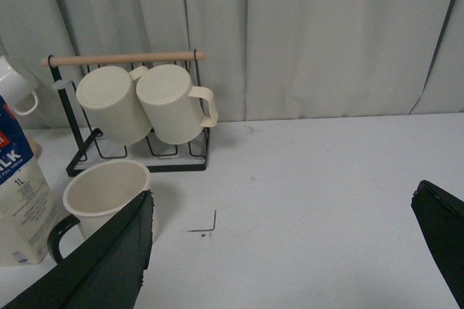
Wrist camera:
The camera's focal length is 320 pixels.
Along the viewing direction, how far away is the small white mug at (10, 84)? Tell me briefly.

Depth: 47.1 centimetres.

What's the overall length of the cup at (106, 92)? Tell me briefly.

11.6 centimetres end to end.

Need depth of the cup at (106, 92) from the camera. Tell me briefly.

I'd say 41.5 centimetres.

